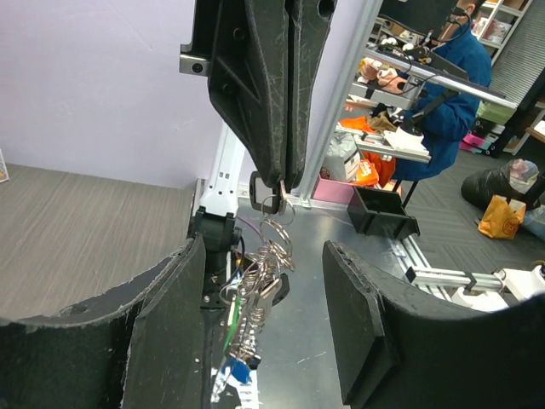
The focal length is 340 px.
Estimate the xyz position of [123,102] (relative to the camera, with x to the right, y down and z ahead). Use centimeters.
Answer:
(-33.1, -22.9, 73.6)

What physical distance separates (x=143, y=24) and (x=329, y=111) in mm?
436

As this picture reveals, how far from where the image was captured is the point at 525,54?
3.779 m

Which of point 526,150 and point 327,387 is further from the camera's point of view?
point 526,150

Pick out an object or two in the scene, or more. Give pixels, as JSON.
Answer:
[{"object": "keyring", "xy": [272, 204]}]

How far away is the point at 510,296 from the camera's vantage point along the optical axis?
792 millimetres

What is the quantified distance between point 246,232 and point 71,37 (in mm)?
529

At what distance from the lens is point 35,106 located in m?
0.718

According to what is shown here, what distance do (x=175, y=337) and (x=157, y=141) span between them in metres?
0.766

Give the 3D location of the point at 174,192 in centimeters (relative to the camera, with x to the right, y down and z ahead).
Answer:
(-24.4, -3.3, 82.4)

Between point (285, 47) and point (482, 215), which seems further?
point (482, 215)

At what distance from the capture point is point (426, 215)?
273.3cm

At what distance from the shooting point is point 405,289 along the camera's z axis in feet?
0.285

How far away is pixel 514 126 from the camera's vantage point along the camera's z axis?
397.0cm

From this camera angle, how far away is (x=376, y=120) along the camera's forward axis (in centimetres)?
172.0

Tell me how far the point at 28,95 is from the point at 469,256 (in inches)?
103.95

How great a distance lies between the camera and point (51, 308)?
50.9 centimetres

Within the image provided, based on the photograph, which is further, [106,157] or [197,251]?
[106,157]
